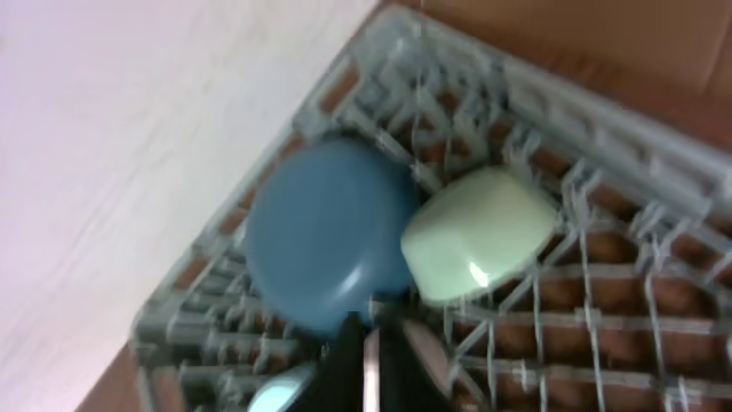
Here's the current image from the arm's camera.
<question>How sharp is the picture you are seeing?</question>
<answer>Blurry and low in detail</answer>
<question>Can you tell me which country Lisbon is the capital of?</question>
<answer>Lisbon is the capital of Portugal.</answer>
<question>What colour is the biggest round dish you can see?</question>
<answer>The biggest round dish is dark blue.</answer>
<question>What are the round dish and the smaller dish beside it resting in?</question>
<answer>They are resting in a wire rack.</answer>
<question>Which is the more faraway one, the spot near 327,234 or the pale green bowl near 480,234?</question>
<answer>the spot near 327,234</answer>
